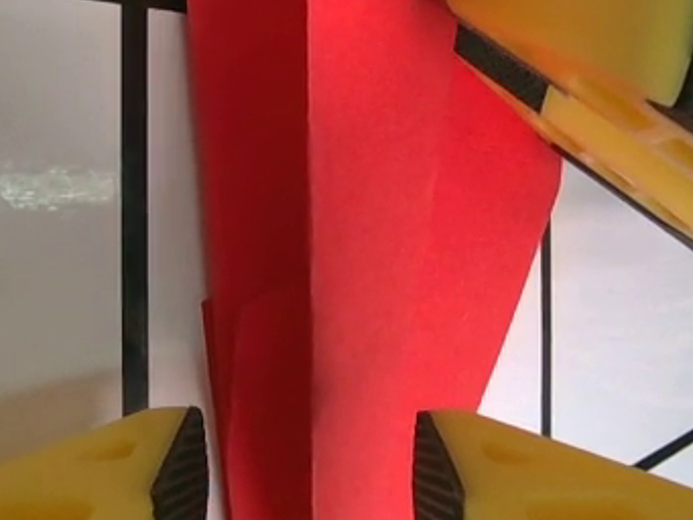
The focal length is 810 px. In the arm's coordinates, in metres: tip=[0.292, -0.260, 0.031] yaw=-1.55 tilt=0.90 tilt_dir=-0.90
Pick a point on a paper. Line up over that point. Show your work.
Paper: pixel (364, 171)
Spot straight below the gripper: (207, 411)
Gap right in the picture ≈ 0.023 m
Gap up in the picture ≈ 0.032 m
Picture right, in the arm's axes = (cos(yaw), sin(yaw)) = (cos(-1.55), sin(-1.55)) = (0.021, -1.000)
Picture up, in the arm's axes = (-sin(yaw), cos(yaw)) = (1.000, 0.021)
Move = gap right × picture right + gap up × picture up = 0.023 × (0.021, -1.000) + 0.032 × (1.000, 0.021) = (0.032, -0.022) m
Goal = tip + move = (0.292, -0.260) + (0.032, -0.022) = (0.324, -0.282) m
Distance to move = √(0.032² + (-0.022)²) = 0.039 m
Already lined up (within 0.02 m)? 0.039 ≥ 0.02, so no
